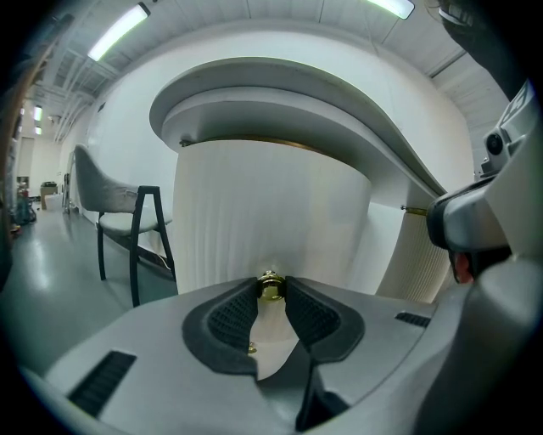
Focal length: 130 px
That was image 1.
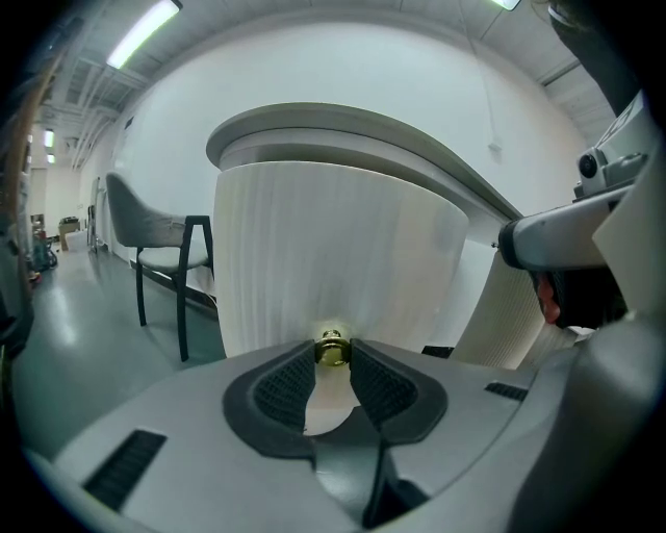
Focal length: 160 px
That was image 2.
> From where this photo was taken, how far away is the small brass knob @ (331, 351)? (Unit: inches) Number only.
3.8
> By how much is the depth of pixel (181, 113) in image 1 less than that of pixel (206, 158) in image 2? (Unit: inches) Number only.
24.4
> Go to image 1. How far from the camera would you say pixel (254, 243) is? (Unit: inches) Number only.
4.3
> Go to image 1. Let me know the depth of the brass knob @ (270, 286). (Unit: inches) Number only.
3.8
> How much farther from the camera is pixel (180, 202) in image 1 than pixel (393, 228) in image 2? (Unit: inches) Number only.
0.9
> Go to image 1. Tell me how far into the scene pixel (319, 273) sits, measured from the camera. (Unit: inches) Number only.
4.6
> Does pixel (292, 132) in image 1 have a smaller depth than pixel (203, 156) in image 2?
Yes
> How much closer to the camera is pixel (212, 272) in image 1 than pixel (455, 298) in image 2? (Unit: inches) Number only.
24.7
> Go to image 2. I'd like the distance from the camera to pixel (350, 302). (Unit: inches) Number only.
4.2
